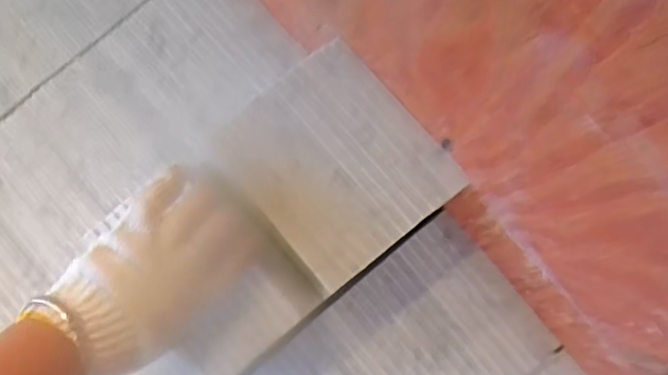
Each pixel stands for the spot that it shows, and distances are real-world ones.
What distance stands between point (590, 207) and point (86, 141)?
1.393ft

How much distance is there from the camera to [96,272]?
37.9cm

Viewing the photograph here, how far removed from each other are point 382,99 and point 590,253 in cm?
18.4

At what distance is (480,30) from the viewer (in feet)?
1.047

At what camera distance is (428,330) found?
20.05 inches

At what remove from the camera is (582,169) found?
0.326 metres

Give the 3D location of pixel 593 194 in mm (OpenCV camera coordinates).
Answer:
(142, 4, 331)

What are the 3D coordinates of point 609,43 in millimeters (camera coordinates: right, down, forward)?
(116, -60, 252)

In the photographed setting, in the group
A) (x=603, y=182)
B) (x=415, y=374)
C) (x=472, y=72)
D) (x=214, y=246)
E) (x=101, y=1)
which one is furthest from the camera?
(x=101, y=1)

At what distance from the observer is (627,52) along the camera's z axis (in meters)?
0.248

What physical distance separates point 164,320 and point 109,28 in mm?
304

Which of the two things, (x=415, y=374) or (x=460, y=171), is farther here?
(x=415, y=374)

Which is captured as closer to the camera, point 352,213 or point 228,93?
point 352,213

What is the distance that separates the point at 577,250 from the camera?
1.269ft

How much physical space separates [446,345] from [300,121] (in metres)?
0.227

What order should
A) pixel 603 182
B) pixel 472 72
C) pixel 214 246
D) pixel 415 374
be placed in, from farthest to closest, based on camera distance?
pixel 415 374, pixel 214 246, pixel 472 72, pixel 603 182

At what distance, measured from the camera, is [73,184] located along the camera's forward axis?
1.776ft

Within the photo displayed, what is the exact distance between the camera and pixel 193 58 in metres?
0.548

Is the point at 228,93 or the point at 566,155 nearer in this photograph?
the point at 566,155

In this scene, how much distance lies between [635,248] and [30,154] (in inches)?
19.40

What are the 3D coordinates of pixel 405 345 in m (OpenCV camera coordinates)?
(0.060, 0.132, 0.504)

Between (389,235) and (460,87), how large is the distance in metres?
0.126

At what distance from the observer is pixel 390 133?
1.487 feet
